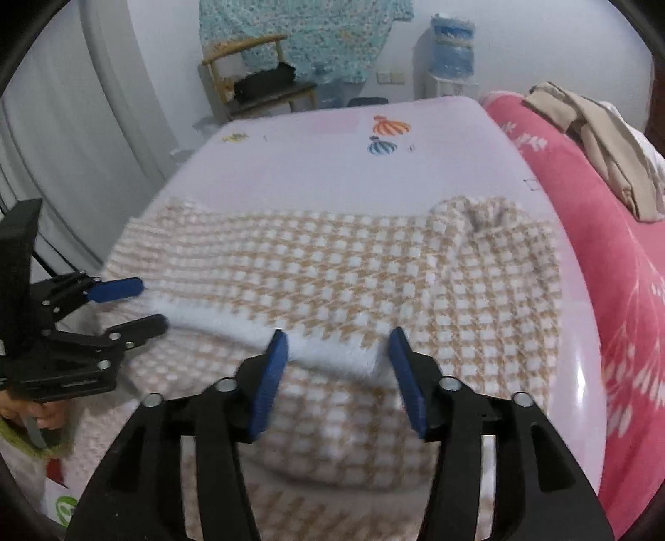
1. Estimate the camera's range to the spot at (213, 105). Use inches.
49.6
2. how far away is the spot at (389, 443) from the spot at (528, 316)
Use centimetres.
9.8
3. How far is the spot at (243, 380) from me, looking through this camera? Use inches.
3.1
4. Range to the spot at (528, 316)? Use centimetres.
11.2
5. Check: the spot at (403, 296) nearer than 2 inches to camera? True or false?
False.
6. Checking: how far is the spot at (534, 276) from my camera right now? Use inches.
4.8
